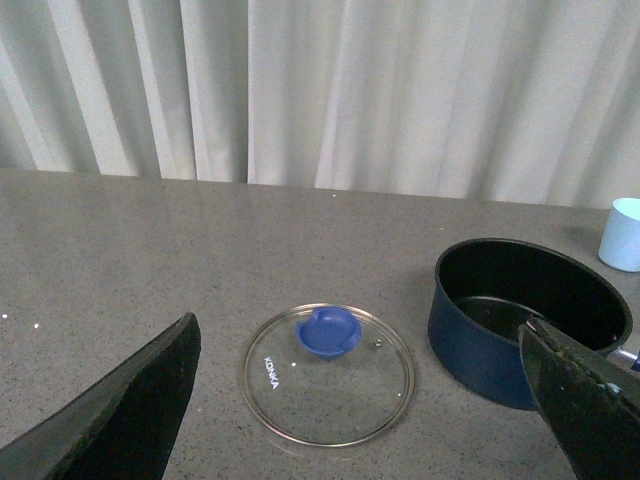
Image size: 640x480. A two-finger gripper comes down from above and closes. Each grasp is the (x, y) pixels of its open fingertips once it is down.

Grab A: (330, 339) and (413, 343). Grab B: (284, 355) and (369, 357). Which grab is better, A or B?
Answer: B

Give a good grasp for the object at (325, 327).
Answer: [[284, 349], [369, 353]]

